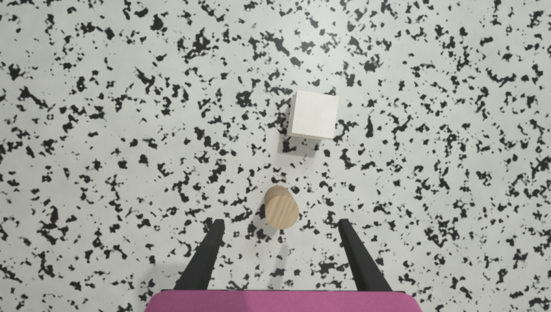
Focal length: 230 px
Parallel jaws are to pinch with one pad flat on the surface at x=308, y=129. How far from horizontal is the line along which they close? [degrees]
90
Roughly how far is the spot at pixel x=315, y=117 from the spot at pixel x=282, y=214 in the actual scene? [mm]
79
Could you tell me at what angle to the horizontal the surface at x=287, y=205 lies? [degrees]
0
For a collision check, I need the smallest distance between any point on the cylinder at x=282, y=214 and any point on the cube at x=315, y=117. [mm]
48
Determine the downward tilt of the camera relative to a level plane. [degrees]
86
